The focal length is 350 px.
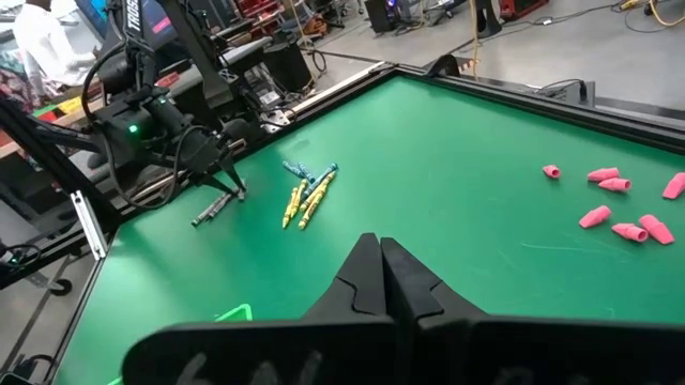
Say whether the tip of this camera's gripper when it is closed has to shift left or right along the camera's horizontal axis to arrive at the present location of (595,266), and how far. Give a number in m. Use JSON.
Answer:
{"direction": "right", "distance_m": 0.189}

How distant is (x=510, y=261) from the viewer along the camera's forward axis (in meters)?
0.314

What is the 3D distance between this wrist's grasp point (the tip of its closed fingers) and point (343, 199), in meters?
0.393

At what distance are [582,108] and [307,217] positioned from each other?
1.255 ft

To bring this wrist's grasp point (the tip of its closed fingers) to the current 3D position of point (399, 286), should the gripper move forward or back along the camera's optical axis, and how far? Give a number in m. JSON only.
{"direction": "back", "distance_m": 0.033}

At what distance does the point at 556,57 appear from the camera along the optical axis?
2587 mm

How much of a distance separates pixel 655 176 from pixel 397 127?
0.372 metres

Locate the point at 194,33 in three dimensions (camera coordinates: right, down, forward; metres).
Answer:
(-0.287, -0.302, 0.647)

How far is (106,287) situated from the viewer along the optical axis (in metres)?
0.566

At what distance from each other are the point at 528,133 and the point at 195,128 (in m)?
0.470

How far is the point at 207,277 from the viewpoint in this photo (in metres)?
0.476

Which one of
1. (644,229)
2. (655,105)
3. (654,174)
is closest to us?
(644,229)

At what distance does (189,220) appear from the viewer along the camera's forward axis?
64.2cm

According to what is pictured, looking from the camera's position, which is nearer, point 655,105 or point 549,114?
point 549,114

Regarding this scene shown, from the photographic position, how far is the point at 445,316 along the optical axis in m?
0.063

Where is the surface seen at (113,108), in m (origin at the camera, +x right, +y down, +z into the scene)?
(-0.317, -0.118, 0.468)

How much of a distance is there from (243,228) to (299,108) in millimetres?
420

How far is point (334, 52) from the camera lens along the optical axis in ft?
15.625

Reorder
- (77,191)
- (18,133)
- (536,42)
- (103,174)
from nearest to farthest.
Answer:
(18,133)
(77,191)
(103,174)
(536,42)

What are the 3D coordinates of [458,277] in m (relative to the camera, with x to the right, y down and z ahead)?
(0.103, 0.076, 0.322)

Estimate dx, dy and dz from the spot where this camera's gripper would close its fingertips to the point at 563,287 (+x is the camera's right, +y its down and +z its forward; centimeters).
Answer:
(16.1, 5.5, 16.6)

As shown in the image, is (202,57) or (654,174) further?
(202,57)

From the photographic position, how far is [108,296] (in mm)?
538

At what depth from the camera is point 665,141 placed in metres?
0.349

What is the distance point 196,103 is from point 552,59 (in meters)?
2.585

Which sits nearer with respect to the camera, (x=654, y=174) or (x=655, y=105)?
(x=654, y=174)

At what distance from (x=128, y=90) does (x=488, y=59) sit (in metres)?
3.156
